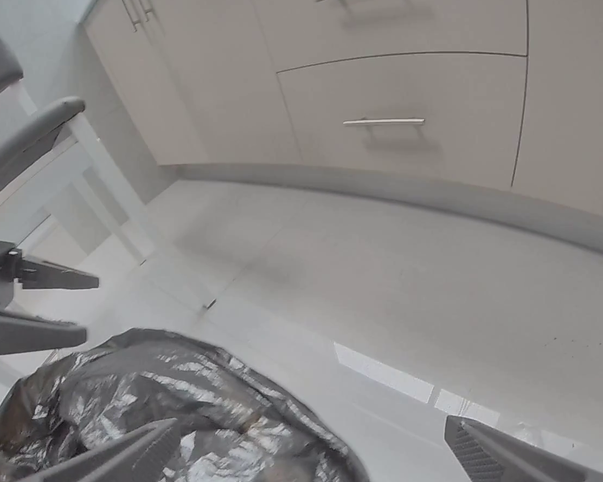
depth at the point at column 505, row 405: 273 mm.
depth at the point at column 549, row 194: 368 mm.
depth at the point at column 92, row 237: 968 mm.
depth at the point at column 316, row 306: 486 mm.
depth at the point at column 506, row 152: 384 mm.
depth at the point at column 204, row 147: 865 mm.
